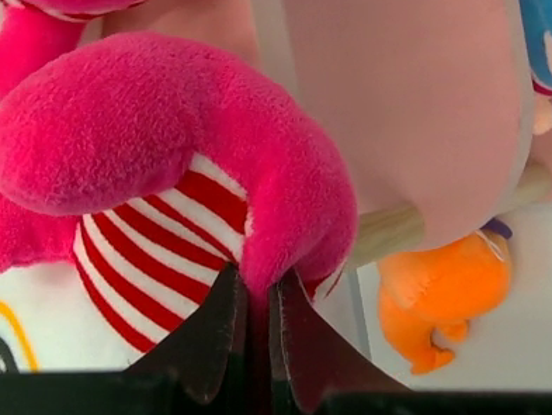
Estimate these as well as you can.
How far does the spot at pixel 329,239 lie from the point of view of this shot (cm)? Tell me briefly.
Roughly 13.7 cm from the viewpoint.
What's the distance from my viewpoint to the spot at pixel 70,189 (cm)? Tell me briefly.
Close to 10.7 cm.
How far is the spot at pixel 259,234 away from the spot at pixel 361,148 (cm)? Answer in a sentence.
I get 26.9 cm.
